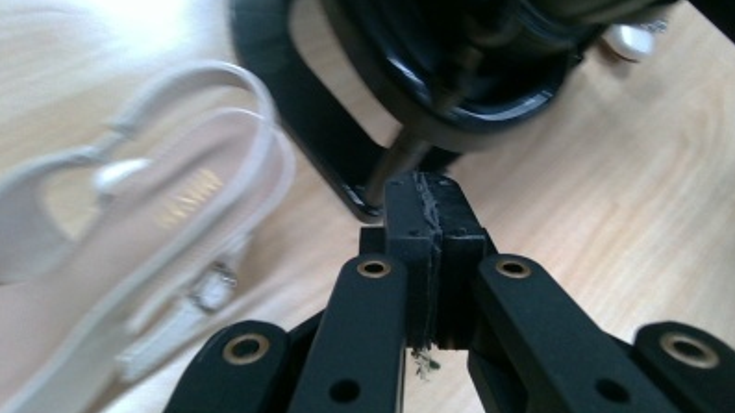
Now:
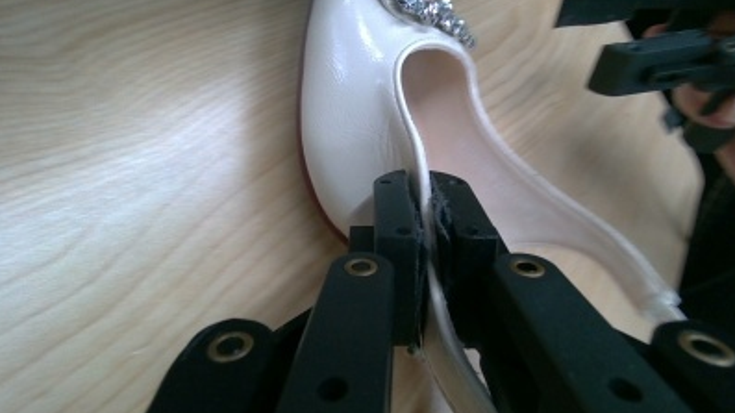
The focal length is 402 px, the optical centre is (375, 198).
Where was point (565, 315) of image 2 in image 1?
on the gripper
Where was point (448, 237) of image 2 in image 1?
on the gripper
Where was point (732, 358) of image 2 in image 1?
on the gripper
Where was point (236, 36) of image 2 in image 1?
[522, 221]
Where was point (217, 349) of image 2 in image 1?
on the gripper
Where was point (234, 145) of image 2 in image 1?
hidden
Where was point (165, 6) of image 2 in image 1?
[490, 214]
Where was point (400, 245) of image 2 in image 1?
on the gripper
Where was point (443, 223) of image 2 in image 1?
on the gripper
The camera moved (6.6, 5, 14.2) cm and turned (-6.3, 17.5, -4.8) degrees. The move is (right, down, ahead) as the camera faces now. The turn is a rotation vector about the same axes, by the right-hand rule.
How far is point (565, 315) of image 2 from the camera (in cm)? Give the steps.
In image 1: it moves with the camera, so can't triangulate
Depth ≈ 5.9 cm
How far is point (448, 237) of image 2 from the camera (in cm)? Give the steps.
In image 1: it moves with the camera, so can't triangulate
Depth ≈ 8.5 cm
